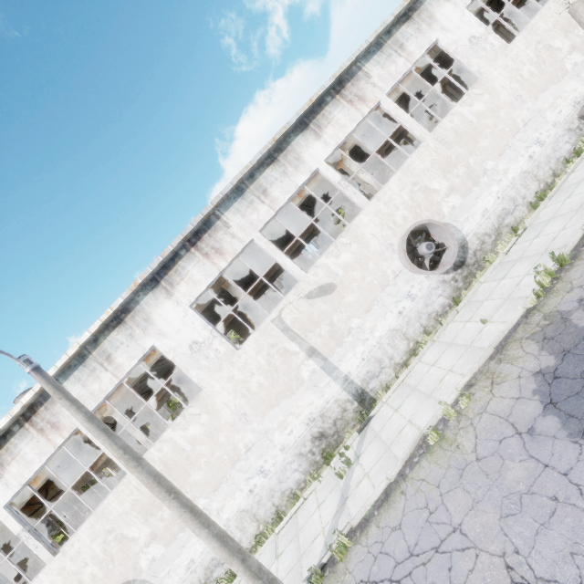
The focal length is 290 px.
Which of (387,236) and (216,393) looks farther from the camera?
(387,236)

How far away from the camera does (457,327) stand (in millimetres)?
10531

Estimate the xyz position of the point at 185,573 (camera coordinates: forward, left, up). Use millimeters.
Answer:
(10727, 3905, -10341)

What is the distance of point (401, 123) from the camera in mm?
12766

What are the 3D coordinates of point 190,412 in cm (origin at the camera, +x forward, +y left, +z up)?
(1123, 391, -465)

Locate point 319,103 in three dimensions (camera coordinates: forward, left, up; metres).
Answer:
(12.53, -1.19, 8.09)

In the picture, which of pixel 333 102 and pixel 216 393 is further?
pixel 333 102

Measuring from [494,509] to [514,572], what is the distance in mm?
938

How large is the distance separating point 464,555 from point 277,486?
7.66 meters

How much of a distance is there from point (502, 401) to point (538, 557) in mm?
3033

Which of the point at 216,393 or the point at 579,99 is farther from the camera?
the point at 579,99

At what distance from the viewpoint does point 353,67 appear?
12.7 m

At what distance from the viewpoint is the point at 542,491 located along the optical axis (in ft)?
15.4

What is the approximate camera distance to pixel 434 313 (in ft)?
39.1

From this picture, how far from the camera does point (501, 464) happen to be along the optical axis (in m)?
5.57

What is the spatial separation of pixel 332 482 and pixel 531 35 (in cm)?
2066

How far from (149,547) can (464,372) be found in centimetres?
1265

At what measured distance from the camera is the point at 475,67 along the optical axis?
1296cm

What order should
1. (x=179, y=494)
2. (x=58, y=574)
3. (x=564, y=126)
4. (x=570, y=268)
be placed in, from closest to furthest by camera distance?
(x=179, y=494)
(x=570, y=268)
(x=58, y=574)
(x=564, y=126)

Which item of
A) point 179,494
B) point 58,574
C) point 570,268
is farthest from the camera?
point 58,574

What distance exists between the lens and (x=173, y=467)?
36.2 ft

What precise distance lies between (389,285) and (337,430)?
6.11 metres

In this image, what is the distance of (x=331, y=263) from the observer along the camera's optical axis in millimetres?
11945
